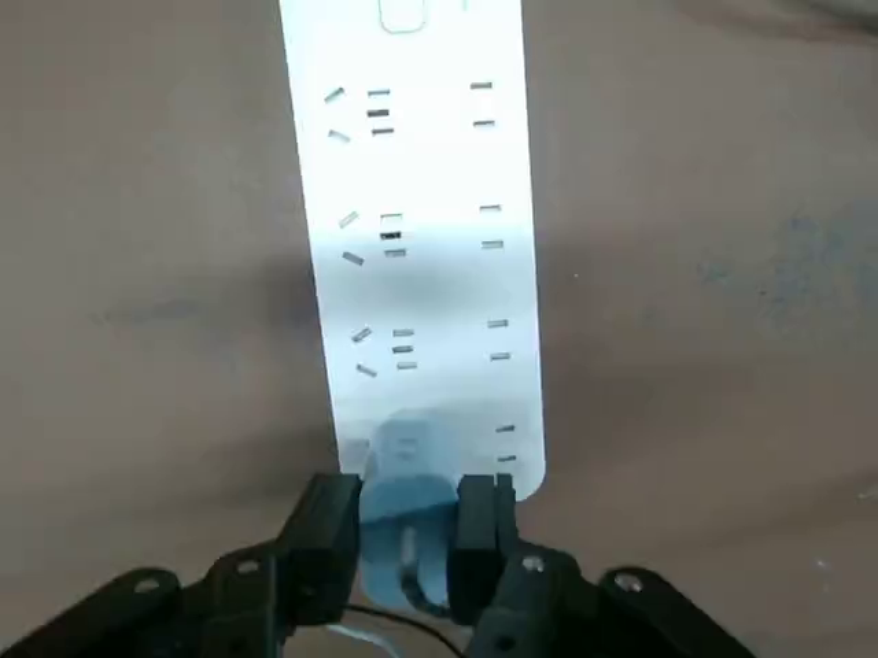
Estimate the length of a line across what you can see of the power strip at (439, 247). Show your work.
Actual size ≈ 8.0 cm
Opposite edges: (311, 254), (532, 242)
Size in the image = √((532 − 311)² + (254 − 242)²) = 221 px
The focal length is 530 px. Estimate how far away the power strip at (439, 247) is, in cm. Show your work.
Depth = focal length × actual size ÷ size in the image = 530 × 8.0 ÷ 221 = 19.2 cm
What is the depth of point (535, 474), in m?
0.21
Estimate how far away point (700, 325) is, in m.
0.23
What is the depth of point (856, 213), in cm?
22.2
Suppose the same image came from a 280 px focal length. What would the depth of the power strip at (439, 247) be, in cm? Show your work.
Depth = focal length × actual size ÷ size in the image = 280 × 8.0 ÷ 221 = 10.1 cm
